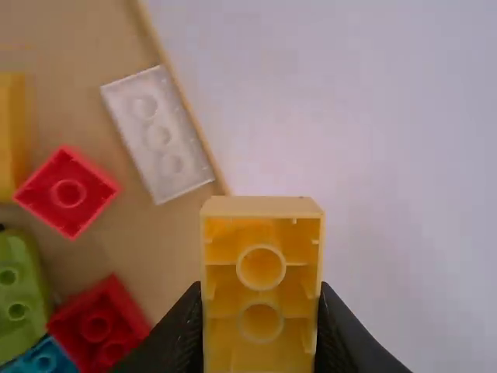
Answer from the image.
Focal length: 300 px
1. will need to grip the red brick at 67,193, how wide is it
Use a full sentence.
The real width of the red brick at 67,193 is roughly 3.2 cm.
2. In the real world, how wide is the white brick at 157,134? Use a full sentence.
Width-wise, the white brick at 157,134 comes in at 3.4 cm.
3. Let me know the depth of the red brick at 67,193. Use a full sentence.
In this image, the depth of the red brick at 67,193 is roughly 13.9 cm.
